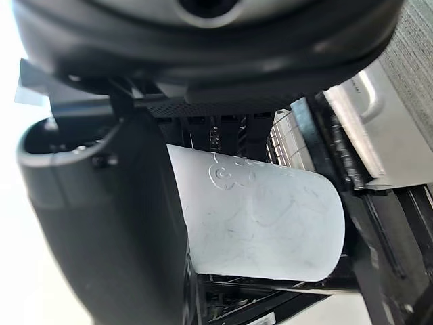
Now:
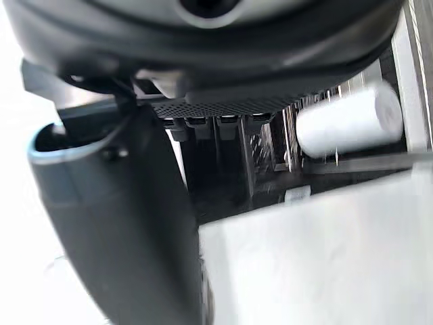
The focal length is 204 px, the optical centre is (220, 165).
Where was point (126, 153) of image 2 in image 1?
on the gripper
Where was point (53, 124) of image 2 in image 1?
on the gripper
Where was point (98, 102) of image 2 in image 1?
moved
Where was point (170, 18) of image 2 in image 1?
on the gripper
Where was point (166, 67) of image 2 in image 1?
on the gripper
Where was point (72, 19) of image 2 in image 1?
on the gripper
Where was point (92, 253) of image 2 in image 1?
on the gripper
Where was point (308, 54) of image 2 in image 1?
on the gripper
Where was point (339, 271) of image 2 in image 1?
out of view
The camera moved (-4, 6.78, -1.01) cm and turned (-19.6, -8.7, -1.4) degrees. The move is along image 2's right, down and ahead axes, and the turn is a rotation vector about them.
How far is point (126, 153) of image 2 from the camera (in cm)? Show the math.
Match in image 1: it moves with the camera, so can't triangulate
Depth by eye ≈ 4.5 cm
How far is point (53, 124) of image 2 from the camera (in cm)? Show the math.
Match in image 1: it moves with the camera, so can't triangulate
Depth by eye ≈ 4.9 cm
